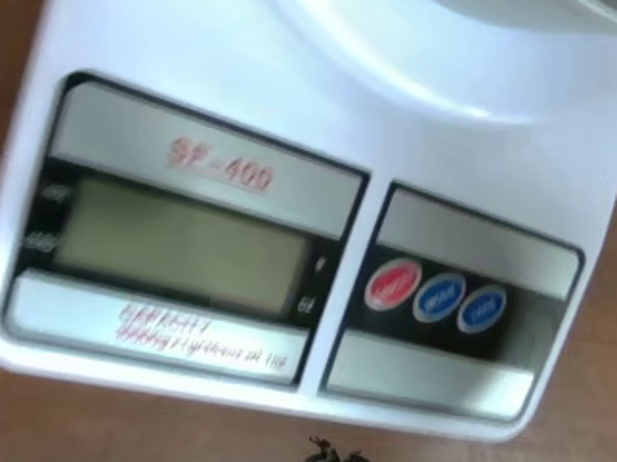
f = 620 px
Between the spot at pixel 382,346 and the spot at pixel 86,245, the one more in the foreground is the spot at pixel 86,245.
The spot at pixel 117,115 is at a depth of 128 mm.
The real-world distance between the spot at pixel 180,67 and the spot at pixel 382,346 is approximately 83 mm.
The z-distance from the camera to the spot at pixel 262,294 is 145 mm.
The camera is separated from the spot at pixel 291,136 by 140 mm.
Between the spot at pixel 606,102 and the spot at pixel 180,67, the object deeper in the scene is the spot at pixel 606,102.
